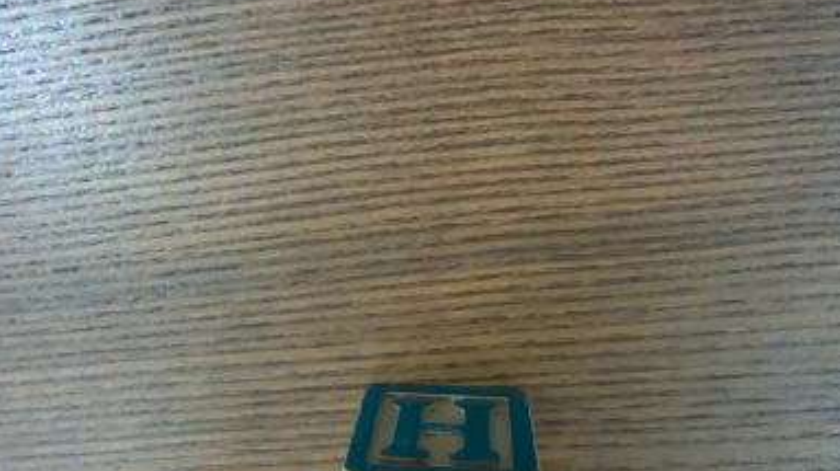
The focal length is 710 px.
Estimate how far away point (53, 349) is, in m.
0.13
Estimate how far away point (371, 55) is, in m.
0.12
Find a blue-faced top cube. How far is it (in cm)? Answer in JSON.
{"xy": [441, 432], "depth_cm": 11.1}
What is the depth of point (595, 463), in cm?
13.9
